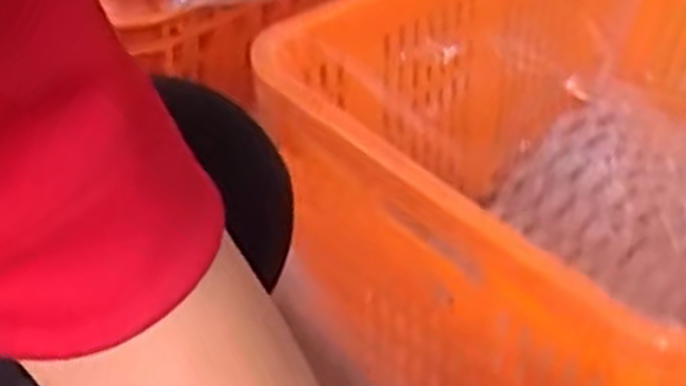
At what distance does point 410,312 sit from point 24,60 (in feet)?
1.478

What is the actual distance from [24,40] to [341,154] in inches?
14.47

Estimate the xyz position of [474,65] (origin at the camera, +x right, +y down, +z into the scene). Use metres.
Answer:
(0.111, -0.108, 0.824)

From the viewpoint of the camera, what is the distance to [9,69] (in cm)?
24.9

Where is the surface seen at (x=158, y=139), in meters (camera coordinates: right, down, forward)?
(-0.054, -0.016, 0.292)

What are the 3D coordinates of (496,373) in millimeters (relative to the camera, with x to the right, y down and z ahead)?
(97, 114, 620)

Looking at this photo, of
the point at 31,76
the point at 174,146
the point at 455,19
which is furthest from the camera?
the point at 455,19

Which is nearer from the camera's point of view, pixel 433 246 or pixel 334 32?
pixel 433 246

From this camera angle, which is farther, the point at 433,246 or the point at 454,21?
the point at 454,21

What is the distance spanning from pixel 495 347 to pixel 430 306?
5.8 centimetres

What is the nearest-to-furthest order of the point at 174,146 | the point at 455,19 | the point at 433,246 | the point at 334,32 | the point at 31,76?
the point at 31,76
the point at 174,146
the point at 433,246
the point at 334,32
the point at 455,19

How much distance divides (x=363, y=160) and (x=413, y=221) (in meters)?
0.048

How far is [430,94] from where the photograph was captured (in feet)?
2.670

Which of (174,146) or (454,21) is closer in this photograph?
(174,146)

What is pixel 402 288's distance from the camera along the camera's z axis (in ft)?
2.170

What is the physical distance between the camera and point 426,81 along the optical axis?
80.3 cm

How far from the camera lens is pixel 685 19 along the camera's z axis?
0.944m

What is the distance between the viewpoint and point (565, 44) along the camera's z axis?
0.825 m

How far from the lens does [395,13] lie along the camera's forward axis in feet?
2.461

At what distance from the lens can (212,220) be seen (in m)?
0.301

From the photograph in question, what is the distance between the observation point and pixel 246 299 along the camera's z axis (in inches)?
12.84

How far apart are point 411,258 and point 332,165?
0.078 meters

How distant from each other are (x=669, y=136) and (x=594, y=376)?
0.452m
